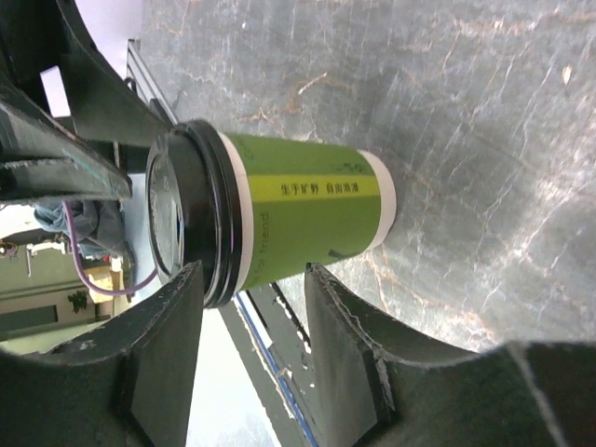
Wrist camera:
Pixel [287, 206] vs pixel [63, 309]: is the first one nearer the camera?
Yes

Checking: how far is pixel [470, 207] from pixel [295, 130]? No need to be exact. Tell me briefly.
15 centimeters or so.

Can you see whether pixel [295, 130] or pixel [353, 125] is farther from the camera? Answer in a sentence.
That would be pixel [295, 130].

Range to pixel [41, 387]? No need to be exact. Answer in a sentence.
Pixel [41, 387] sits about 4 centimeters away.

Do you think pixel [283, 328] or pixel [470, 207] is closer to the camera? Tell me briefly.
Should be pixel [470, 207].

